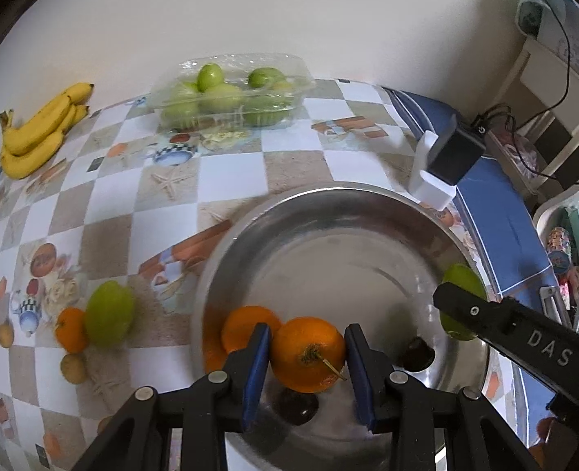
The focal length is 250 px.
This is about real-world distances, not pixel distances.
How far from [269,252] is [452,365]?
0.186 meters

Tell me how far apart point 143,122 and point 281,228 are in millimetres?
268

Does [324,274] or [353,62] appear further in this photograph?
[353,62]

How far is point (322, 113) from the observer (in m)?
0.313

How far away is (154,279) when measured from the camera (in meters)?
0.183

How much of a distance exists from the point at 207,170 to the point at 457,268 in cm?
23.9

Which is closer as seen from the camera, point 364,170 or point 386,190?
point 386,190

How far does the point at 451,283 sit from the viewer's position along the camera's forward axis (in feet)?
0.427

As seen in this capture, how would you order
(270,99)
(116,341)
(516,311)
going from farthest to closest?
(270,99), (116,341), (516,311)

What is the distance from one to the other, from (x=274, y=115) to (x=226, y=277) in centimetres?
19.2

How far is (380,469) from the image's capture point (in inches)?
4.13

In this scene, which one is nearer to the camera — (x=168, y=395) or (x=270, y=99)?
(x=168, y=395)

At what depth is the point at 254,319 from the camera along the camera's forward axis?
146 mm

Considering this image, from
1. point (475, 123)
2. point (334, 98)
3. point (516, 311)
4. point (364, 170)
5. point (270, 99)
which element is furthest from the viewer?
point (334, 98)

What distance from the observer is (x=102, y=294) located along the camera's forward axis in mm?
139

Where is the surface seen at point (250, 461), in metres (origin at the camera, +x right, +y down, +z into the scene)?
(-0.025, 0.129, 0.100)

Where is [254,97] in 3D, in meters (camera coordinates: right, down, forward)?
(-0.038, -0.147, 0.236)

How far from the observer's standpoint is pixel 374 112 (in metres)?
0.334

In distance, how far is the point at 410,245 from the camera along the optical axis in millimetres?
212

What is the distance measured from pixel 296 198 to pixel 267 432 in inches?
6.76

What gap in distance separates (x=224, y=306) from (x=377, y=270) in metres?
0.128

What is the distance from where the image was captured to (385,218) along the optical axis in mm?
214

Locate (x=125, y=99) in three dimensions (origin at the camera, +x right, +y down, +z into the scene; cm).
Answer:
(-28.6, -24.5, 32.0)
